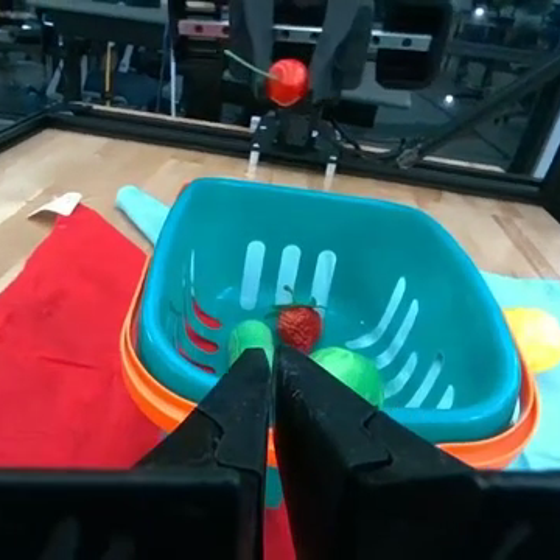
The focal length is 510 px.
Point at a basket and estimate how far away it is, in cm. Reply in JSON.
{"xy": [263, 243], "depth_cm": 37.2}
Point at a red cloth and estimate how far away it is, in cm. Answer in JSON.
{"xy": [17, 402], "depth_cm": 27.1}
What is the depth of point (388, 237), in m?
0.342
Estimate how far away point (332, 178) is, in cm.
67.3
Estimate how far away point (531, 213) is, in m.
0.658
